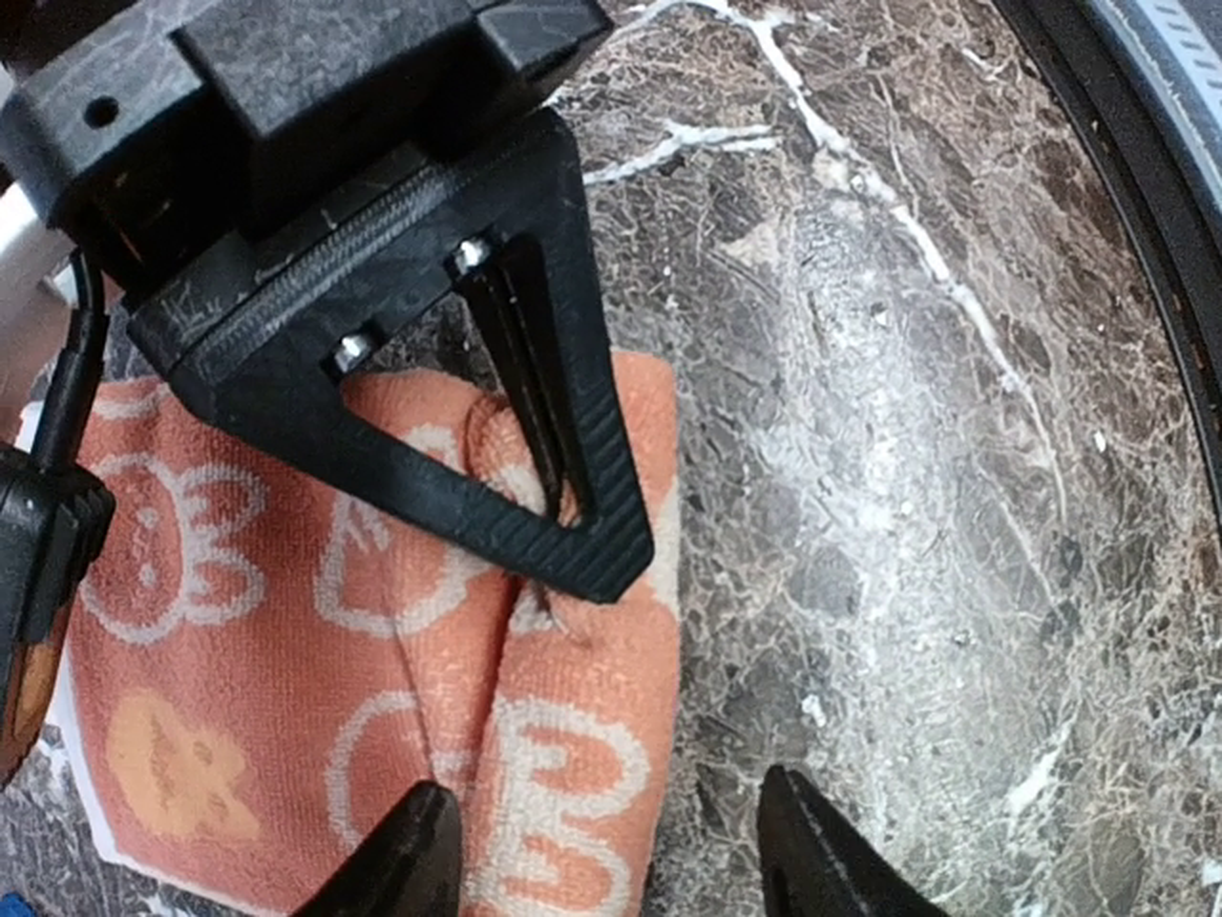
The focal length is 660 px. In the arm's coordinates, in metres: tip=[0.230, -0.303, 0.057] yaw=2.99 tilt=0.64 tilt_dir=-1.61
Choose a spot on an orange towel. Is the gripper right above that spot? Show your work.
Orange towel: at (287, 650)
Going straight down, the gripper lands at: (615, 791)
Error right in the image ≈ -0.071 m
Error up in the image ≈ 0.022 m
Image right, in the arm's axes = (cos(yaw), sin(yaw)) = (cos(2.99), sin(2.99)) = (-0.989, 0.151)
Image up, in the arm's axes = (-sin(yaw), cos(yaw)) = (-0.151, -0.989)
Move = error right × image right + error up × image up = -0.071 × (-0.989, 0.151) + 0.022 × (-0.151, -0.989) = (0.067, -0.032) m
Goal = tip + move = (0.230, -0.303) + (0.067, -0.032) = (0.297, -0.335) m
Distance to move = √(0.067² + (-0.032)²) = 0.074 m
Lined up (within 0.02 m)? 0.074 ≥ 0.02, so no
